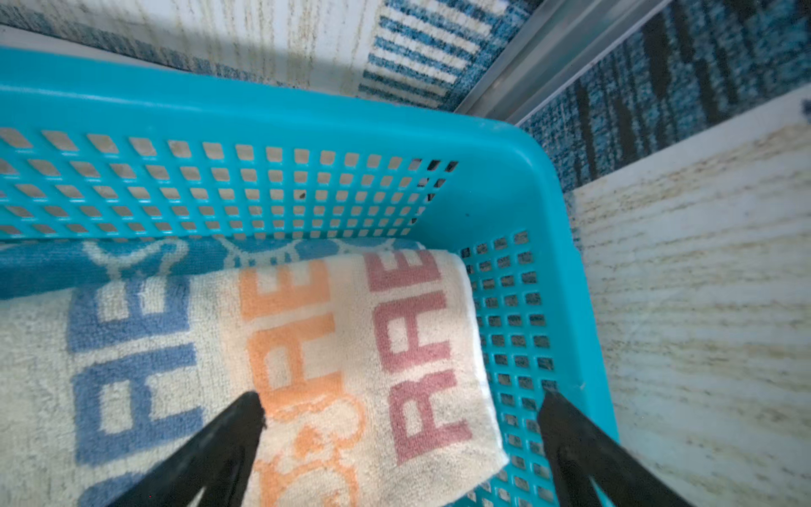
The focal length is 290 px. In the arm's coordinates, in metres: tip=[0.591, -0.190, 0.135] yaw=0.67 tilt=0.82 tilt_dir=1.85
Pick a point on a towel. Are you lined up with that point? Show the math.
Towel: at (347, 335)
Spot straight below the gripper: (356, 386)
Gap right in the picture ≈ -0.006 m
Gap up in the picture ≈ 0.024 m
Picture right, in the arm's axes = (cos(yaw), sin(yaw)) = (cos(0.67), sin(0.67)) = (0.784, 0.621)
Picture up, in the arm's axes = (-sin(yaw), cos(yaw)) = (-0.621, 0.784)
Move = gap right × picture right + gap up × picture up = -0.006 × (0.784, 0.621) + 0.024 × (-0.621, 0.784) = (-0.020, 0.015) m
Goal = tip + move = (0.591, -0.190) + (-0.020, 0.015) = (0.571, -0.175) m
Distance to move = √((-0.020)² + 0.015²) = 0.025 m
Lined up (within 0.02 m)? 0.025 ≥ 0.02, so no
